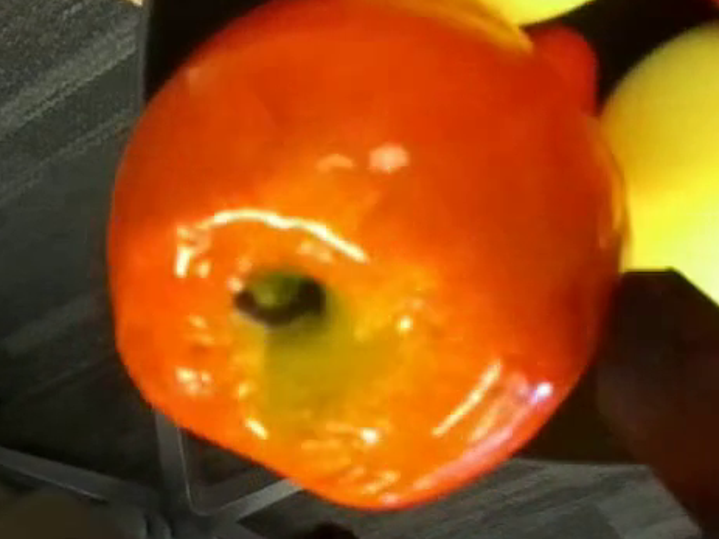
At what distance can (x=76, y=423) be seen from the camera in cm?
140.4

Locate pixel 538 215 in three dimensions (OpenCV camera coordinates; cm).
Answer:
(2.2, -0.7, 15.2)

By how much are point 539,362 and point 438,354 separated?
1.4 centimetres

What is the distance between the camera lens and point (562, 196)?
0.155m

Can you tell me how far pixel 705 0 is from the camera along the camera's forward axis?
0.240 m

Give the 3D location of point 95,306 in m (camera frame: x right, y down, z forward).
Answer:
(-0.307, 0.044, 1.305)

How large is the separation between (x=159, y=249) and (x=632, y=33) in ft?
0.426

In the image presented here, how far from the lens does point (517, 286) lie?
151mm

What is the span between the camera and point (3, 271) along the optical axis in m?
1.267

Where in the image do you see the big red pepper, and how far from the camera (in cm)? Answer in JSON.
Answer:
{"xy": [364, 218], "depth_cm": 14.3}

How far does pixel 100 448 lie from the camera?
1.430 metres

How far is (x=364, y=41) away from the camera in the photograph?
0.499 ft

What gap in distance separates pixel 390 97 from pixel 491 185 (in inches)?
0.66

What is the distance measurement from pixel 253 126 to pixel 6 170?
3.629 feet

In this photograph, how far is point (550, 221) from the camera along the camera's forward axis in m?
0.154
